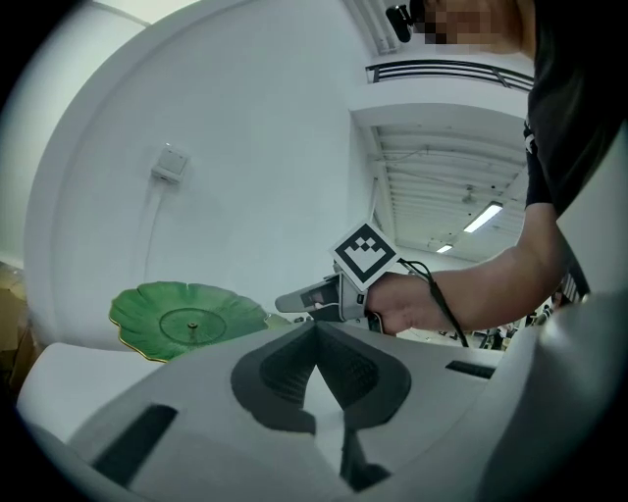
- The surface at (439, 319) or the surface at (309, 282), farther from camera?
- the surface at (309, 282)
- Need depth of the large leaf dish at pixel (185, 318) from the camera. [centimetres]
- 13.5 cm
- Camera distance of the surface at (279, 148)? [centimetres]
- 57.6 cm
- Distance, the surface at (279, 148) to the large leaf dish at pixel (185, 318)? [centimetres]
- 68.9 cm
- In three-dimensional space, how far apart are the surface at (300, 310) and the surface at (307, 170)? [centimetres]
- 76.9 cm
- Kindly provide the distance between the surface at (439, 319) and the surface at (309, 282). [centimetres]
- 89.7 cm
